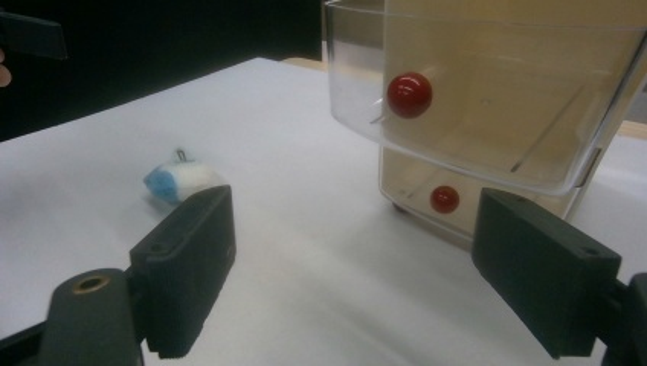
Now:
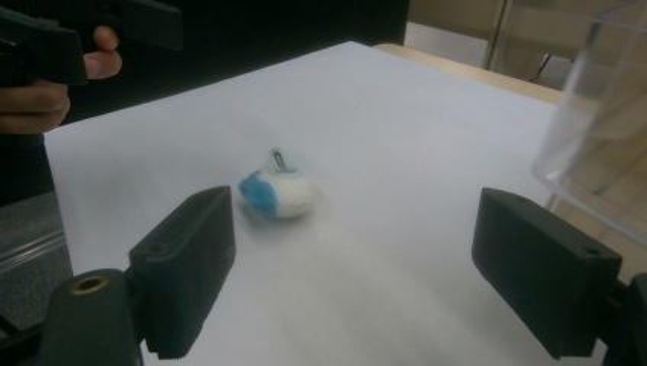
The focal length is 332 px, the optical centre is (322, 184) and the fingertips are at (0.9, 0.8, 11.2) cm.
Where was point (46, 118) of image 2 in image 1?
out of view
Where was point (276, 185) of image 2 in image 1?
[176, 172]
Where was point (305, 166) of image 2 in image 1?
[207, 159]
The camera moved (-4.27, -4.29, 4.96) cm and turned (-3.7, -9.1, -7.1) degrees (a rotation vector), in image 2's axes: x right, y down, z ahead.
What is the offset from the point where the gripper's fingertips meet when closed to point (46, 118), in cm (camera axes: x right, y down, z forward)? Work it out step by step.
Match in image 1: out of view, so can't triangulate
Depth by eye ~ 22.7 cm
Right of the camera ~ -19.0 cm
Down from the camera ~ -4.6 cm
From the fingertips = (right, down, depth) - fingertips = (-19.0, -4.6, 22.7) - (0.9, 0.8, 11.2) = (-19.9, -5.4, 11.5) cm
Between the fingers? no
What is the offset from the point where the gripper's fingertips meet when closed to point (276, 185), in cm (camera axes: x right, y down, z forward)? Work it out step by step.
Match in image 1: (176, 172)
Lens distortion: small
Corrected for the turn = (176, 172) rotated by (3.7, 9.1, 7.1) degrees = (238, 138)
Shift in y = 138 - 185 = -47 px
Pixels from centre = 138 - 184 = -46 px
Depth = (focal length * move down - pixels from centre * move ahead) / shift = (332 * (-4.29) - (-46) * 4.96) / (-47) = (-1424.28 - (-228.16)) / (-47) = -1196.12 / (-47) = 25.4 cm
Right of the camera = (x - centre x) * depth / focal length = (276 - 322) * 25.4 / 332 = -3.5 cm
Down from the camera = (y - centre y) * depth / focal length = (185 - 184) * 25.4 / 332 = 0.1 cm
From the fingertips = (right, down, depth) - fingertips = (-3.5, 0.1, 25.4) - (0.9, 0.8, 11.2) = (-4.4, -0.7, 14.2) cm
Between the fingers? no
